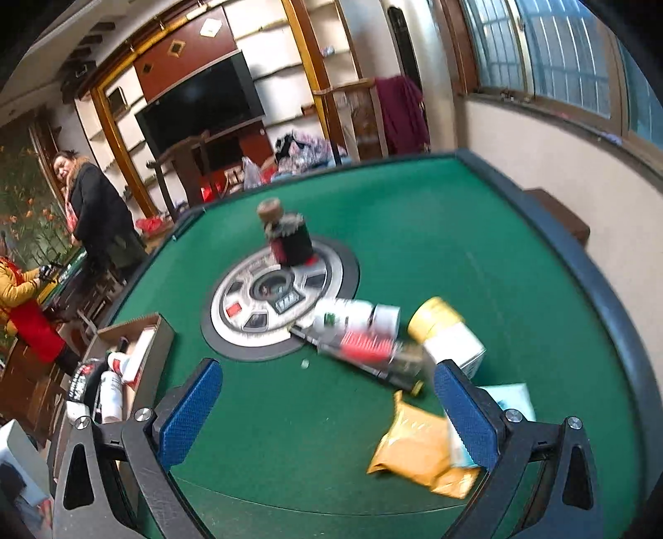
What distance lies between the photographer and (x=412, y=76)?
49.02 inches

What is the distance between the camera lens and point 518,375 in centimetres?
16.6

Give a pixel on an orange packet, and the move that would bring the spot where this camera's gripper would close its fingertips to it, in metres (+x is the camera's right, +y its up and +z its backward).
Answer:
[418,456], offset (0.057, -0.072, 0.000)

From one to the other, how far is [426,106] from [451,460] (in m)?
1.995

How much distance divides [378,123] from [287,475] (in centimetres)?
129.7

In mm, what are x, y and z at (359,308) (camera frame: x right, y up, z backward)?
(29, -20, -227)

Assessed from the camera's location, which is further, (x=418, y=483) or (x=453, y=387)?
(x=418, y=483)

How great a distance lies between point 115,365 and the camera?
24.3 cm

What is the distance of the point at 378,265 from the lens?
31.3cm

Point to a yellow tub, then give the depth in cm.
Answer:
(433, 316), 19.1 cm

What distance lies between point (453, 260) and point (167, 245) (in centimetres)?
66.4

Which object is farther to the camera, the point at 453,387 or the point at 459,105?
the point at 459,105

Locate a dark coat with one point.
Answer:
(95, 207)

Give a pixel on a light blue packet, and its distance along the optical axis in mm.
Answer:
(510, 398), 126 mm

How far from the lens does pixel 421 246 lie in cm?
32.1

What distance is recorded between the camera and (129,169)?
197.0 centimetres

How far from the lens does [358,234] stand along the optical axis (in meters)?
0.374

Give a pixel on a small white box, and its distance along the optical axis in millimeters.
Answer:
(455, 348), 157 millimeters

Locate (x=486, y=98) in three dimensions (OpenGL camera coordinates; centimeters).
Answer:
(102.8, 121.4, -106.7)

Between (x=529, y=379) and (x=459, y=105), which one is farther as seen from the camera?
(x=459, y=105)

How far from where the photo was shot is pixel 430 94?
4.305 ft

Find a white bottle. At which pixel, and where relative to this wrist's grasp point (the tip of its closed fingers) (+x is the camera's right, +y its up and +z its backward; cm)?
(356, 316), offset (2.4, 1.0, -9.2)

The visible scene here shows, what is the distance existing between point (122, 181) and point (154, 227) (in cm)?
83.1
